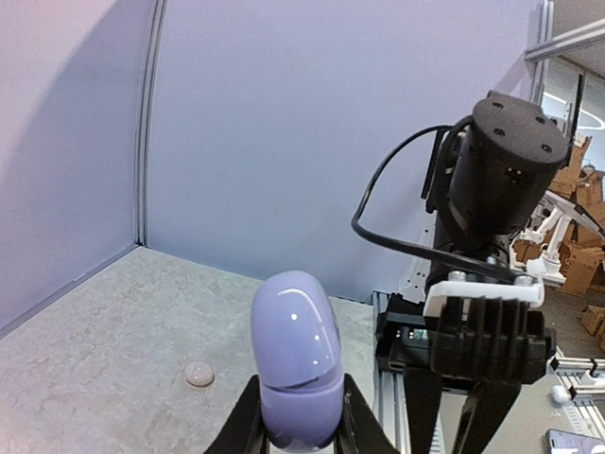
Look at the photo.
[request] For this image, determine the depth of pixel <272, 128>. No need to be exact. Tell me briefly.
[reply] The distance between the lens and pixel <272, 128> is 31 inches.
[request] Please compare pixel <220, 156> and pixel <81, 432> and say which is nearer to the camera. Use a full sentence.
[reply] Weighing pixel <220, 156> against pixel <81, 432> for camera distance, the nearer is pixel <81, 432>.
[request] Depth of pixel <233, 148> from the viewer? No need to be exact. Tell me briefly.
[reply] The depth at pixel <233, 148> is 32 inches.
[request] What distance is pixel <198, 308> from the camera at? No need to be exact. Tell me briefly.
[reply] The distance between the lens and pixel <198, 308> is 27 inches.
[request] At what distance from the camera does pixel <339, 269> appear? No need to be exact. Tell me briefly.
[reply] Pixel <339, 269> is at a depth of 34 inches.
